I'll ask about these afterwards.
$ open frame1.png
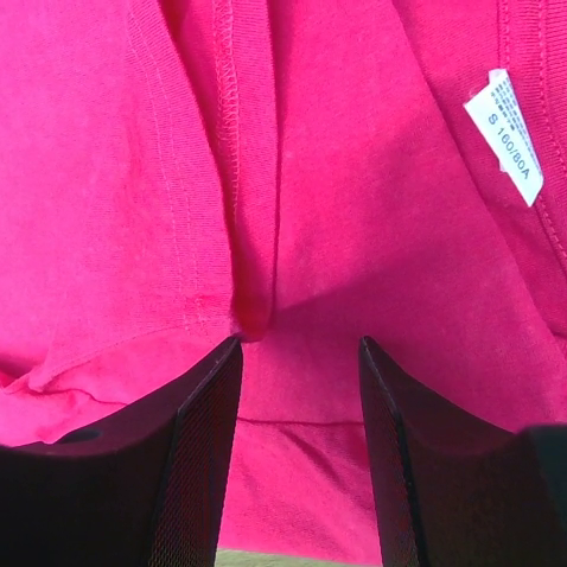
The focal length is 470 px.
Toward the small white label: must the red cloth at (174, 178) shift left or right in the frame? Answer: Right.
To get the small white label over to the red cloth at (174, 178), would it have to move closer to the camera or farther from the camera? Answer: Farther.
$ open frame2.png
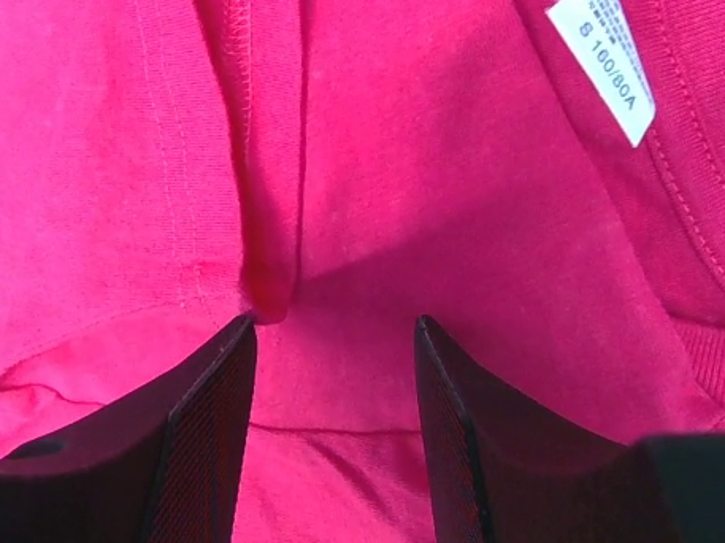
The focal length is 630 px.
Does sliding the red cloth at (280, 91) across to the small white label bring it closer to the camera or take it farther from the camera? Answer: Closer.
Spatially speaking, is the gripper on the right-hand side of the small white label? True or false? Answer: False.
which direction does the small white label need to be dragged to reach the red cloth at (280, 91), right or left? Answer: Left.
